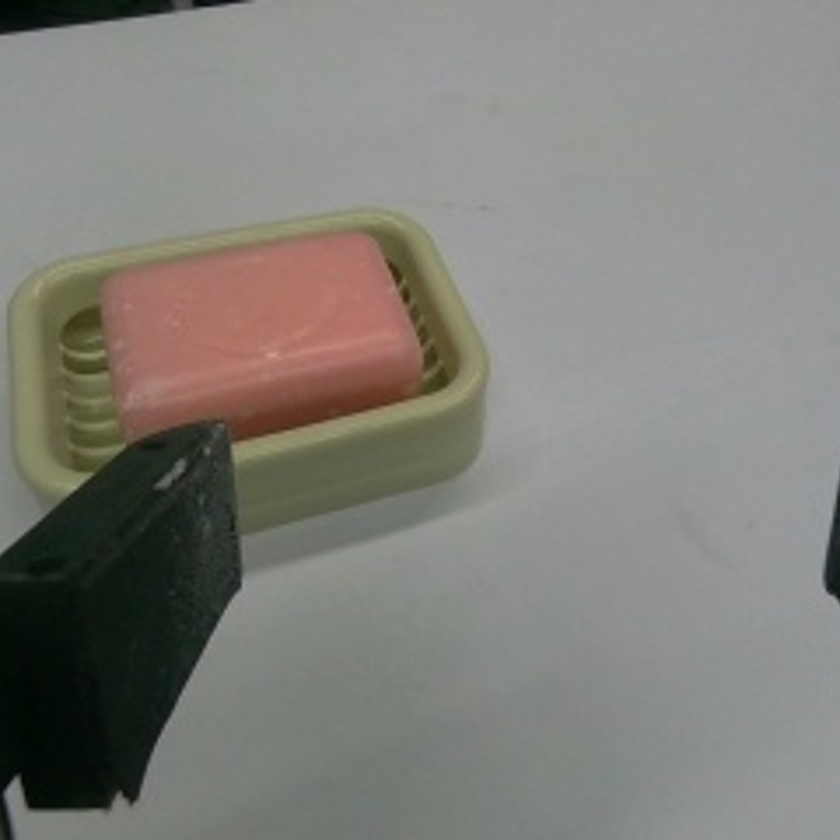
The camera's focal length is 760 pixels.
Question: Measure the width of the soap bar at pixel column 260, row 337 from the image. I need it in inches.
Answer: 2.9in

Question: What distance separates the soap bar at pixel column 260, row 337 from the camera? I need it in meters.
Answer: 0.191m

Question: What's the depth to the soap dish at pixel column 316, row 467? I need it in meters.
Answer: 0.196m

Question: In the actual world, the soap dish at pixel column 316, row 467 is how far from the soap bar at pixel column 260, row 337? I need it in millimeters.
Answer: 36mm

